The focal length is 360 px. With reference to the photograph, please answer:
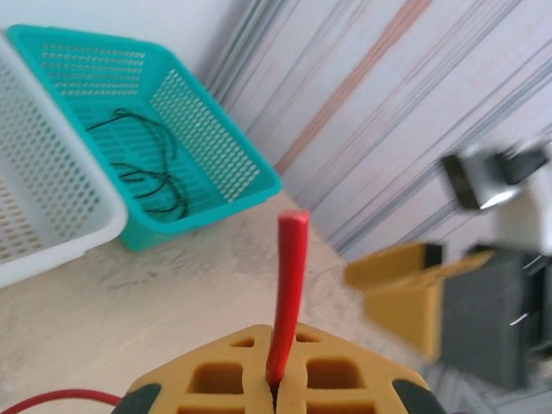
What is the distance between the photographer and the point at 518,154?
199 mm

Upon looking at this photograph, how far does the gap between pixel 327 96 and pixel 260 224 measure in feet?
0.98

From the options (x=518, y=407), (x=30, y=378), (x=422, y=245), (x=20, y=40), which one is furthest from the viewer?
(x=518, y=407)

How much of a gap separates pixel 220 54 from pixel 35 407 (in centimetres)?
75.0

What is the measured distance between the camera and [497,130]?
0.59 m

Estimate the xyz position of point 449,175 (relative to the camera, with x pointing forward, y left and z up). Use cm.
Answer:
(23.6, -11.2, 2.1)

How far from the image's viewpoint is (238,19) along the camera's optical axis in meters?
0.79

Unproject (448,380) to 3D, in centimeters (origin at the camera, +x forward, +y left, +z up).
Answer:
(67.0, -31.8, -32.1)

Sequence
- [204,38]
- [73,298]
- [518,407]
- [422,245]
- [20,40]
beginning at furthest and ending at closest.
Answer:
[204,38] > [518,407] > [20,40] > [73,298] > [422,245]

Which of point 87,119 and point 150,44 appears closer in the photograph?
point 87,119

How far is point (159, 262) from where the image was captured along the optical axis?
0.48 m

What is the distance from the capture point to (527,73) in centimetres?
55.3

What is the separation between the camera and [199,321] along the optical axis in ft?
1.50

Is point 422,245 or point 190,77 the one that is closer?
point 422,245

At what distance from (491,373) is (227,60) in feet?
2.67

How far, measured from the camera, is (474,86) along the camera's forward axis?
0.59 meters

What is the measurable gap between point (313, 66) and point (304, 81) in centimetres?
3.4

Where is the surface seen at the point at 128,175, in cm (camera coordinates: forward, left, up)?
(53.8, 22.0, 4.7)

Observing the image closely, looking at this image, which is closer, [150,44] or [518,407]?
[150,44]

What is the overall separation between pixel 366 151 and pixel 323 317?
0.33 m

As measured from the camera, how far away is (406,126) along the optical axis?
2.185ft

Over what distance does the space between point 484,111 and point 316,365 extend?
0.65 metres

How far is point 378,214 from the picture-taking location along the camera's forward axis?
73.4cm
